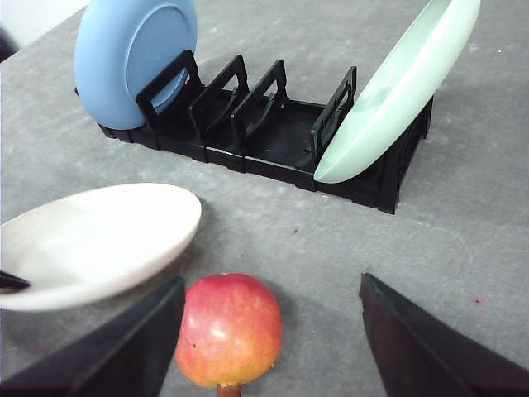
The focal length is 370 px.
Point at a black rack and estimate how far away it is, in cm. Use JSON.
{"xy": [273, 136], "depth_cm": 44.0}
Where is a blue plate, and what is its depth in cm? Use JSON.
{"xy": [129, 39], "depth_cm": 37.7}
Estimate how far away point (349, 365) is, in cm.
27.4
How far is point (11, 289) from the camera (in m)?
0.28
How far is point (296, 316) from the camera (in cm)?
30.5
